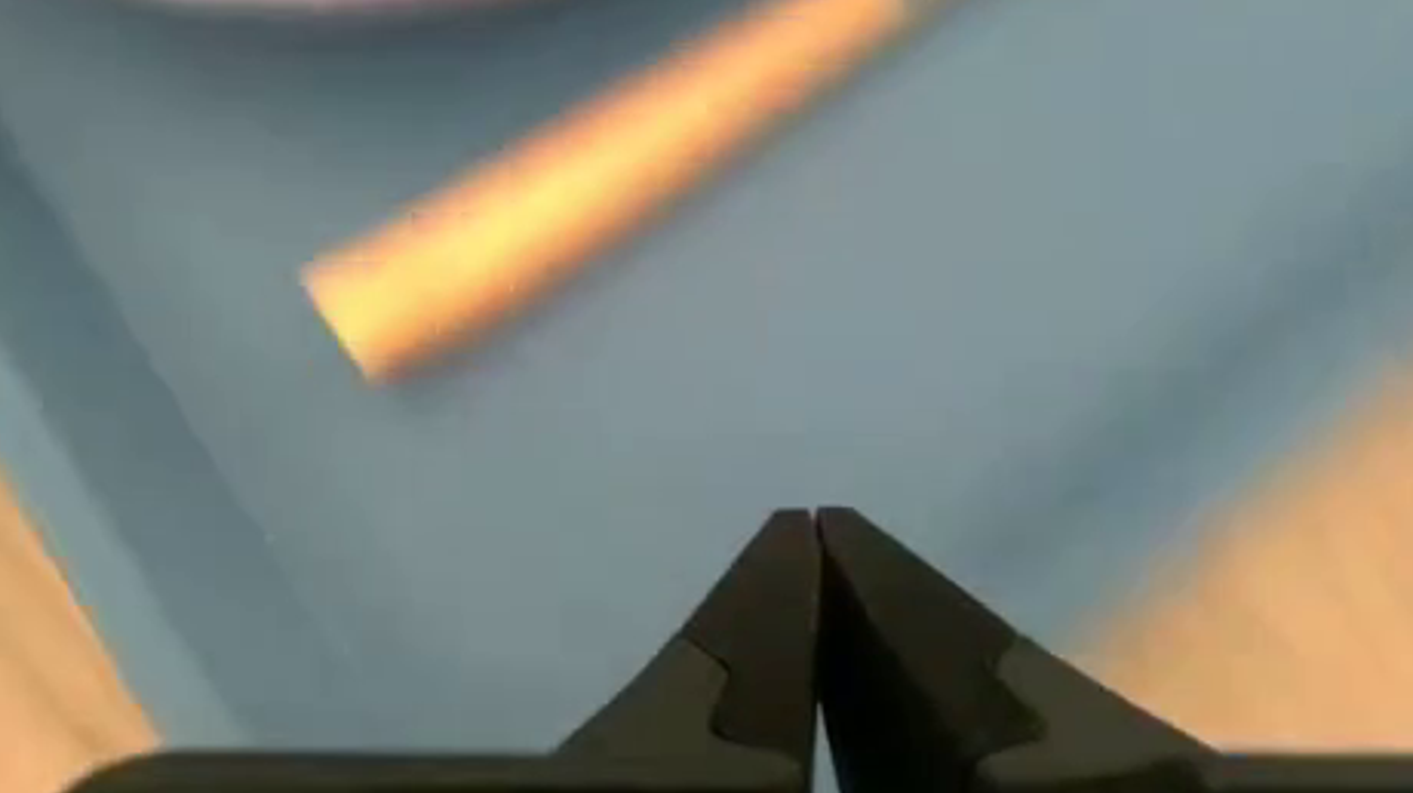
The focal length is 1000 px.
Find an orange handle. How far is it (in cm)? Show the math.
Location: (450, 265)
Edges: (335, 333), (902, 0)
Size in pixels = sqrt((902 - 335)^2 + (333 - 0)^2) = 658 px
Physical size: about 11.4 cm
Depth = focal length * physical size / size in pixels = 1000 * 11.4 / 658 = 17.3 cm
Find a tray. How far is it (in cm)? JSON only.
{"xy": [1064, 268], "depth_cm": 16.4}
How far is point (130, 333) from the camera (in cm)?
17.0
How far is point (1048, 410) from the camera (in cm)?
15.9
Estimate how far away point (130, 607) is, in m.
0.142
